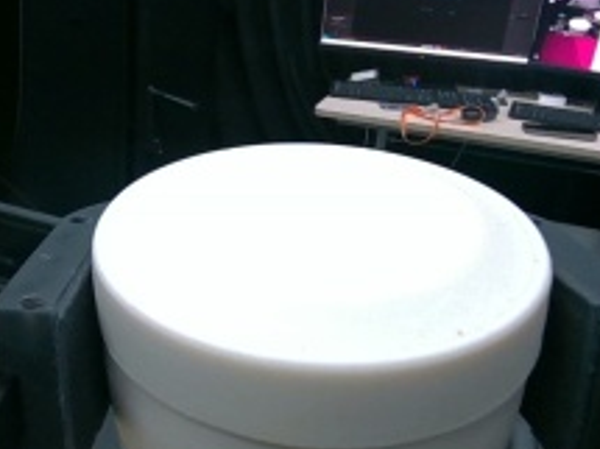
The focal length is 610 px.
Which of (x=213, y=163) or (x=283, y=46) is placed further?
(x=283, y=46)

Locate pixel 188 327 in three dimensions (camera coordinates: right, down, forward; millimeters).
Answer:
(-11, 11, 62)

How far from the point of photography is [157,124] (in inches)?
68.54

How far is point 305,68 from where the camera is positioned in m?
2.163

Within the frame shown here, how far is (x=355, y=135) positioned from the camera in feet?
7.263

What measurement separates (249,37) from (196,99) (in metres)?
0.355

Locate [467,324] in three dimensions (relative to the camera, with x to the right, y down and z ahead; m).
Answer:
(0.017, 0.010, 0.065)

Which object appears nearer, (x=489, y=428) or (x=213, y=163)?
(x=489, y=428)

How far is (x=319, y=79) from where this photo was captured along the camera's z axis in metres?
2.175

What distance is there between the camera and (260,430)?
0.202ft

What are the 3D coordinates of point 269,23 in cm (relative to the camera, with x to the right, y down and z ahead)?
(-11.3, -71.9, 214.3)

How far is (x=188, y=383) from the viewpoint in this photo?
2.46 inches

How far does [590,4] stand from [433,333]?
1.975 m

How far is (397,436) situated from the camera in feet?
0.206

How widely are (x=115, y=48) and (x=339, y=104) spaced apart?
620 mm

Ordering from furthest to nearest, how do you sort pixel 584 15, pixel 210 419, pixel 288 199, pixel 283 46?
pixel 283 46, pixel 584 15, pixel 288 199, pixel 210 419

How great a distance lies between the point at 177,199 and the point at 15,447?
3.7 cm

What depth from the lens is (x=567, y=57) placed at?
5.960 feet

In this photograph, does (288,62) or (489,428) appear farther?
(288,62)

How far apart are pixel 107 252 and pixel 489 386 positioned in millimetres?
46

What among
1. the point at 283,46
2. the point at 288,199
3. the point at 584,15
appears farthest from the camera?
the point at 283,46

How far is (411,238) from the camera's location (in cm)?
7.8

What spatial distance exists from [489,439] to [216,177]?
50 millimetres
